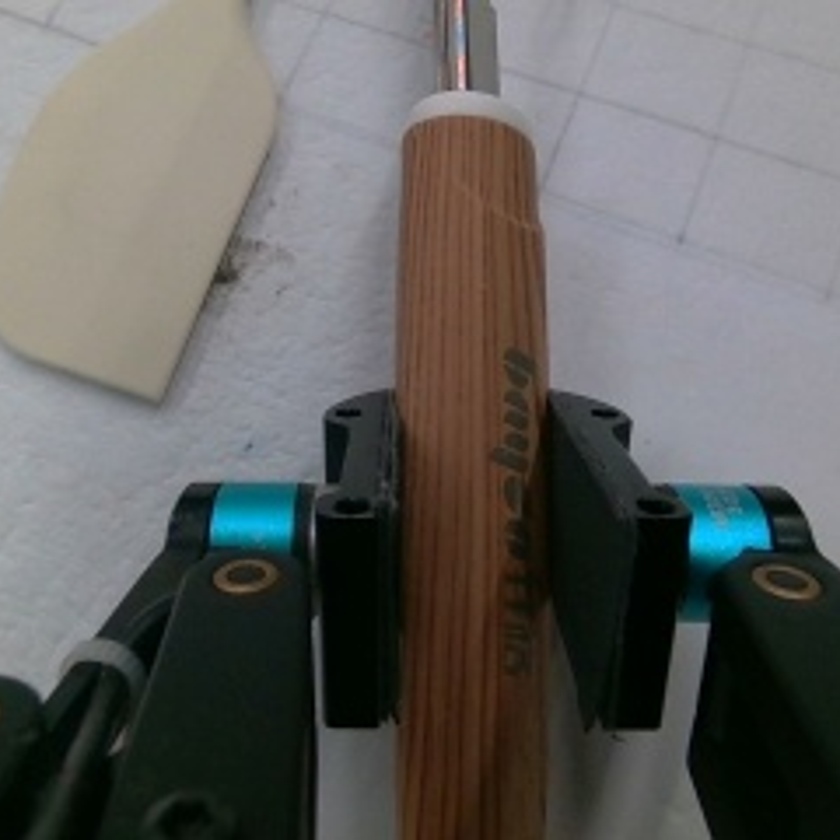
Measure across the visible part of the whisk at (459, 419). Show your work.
True size ≈ 1.6 cm
Endpoints: (400, 419), (544, 419)
Apparent size = 544 − 400 = 144 px
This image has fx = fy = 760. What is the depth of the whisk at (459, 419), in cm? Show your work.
Distance = focal length × true size ÷ apparent size = 760 × 1.6 ÷ 144 = 8.4 cm
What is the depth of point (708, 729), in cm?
7.1
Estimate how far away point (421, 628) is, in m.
0.075
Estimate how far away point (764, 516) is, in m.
0.075
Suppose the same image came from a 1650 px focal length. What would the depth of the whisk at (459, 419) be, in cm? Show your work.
Distance = focal length × true size ÷ apparent size = 1650 × 1.6 ÷ 144 = 18.3 cm
